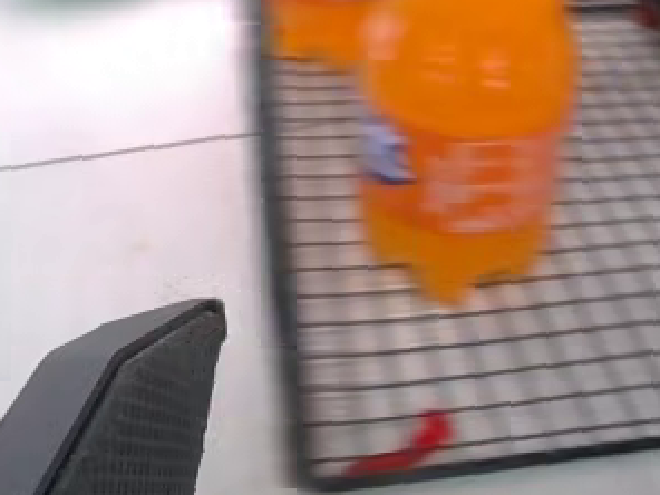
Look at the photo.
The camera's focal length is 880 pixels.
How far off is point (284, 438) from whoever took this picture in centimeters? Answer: 23.6 centimeters
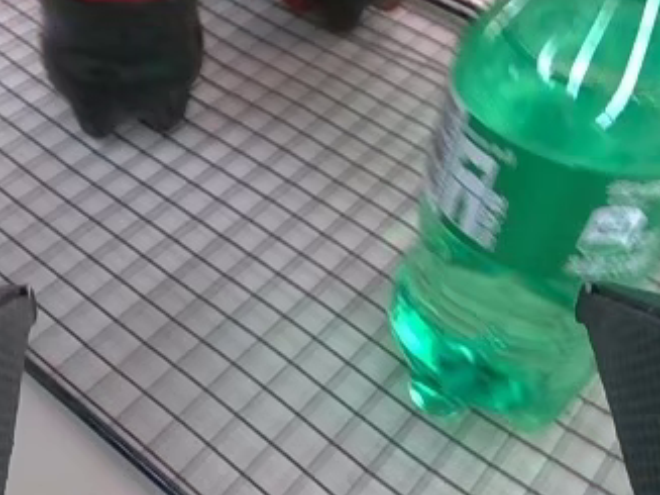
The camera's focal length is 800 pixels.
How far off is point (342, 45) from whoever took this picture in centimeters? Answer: 35.7 centimeters
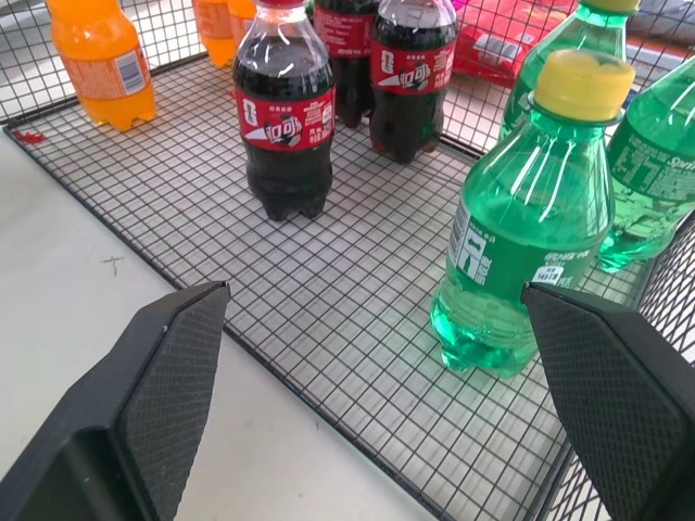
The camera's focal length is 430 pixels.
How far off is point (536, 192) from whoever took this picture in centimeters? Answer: 16.2 centimeters
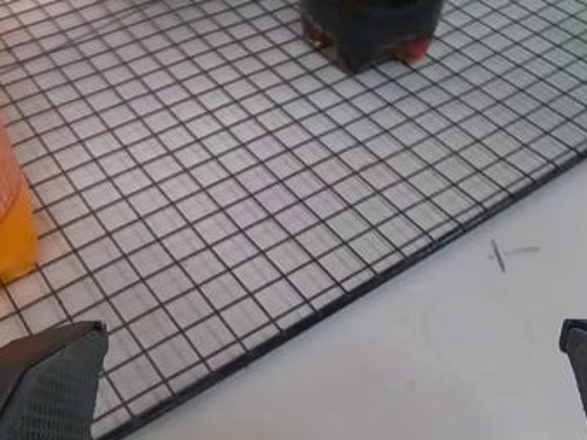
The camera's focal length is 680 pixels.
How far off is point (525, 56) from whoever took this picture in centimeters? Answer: 30.4 centimeters
